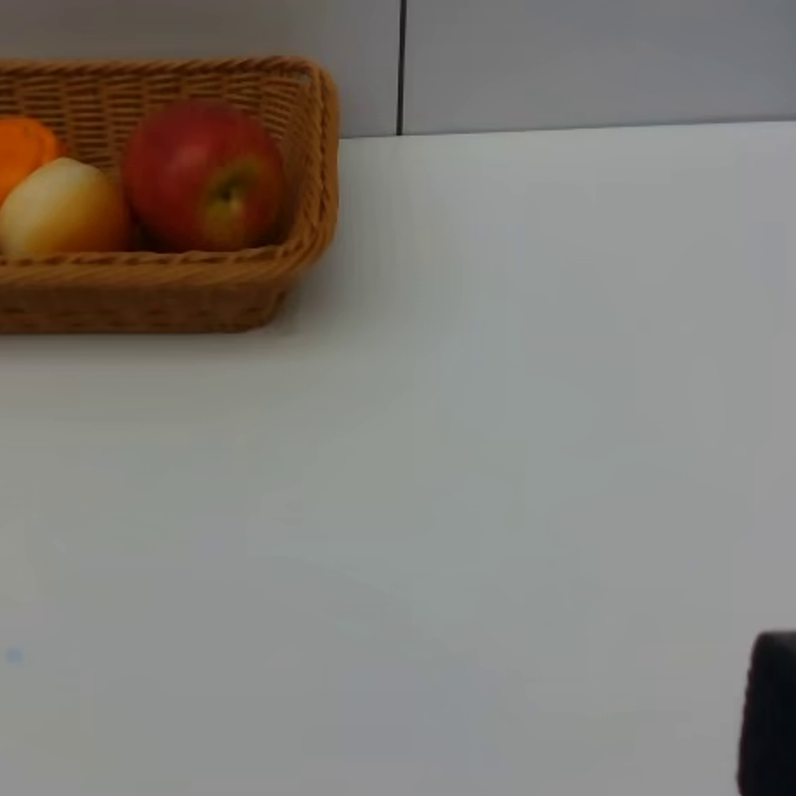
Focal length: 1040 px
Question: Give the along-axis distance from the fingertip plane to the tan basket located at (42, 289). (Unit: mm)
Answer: It's 401 millimetres.

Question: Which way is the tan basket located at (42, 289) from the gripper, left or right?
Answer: The answer is left.

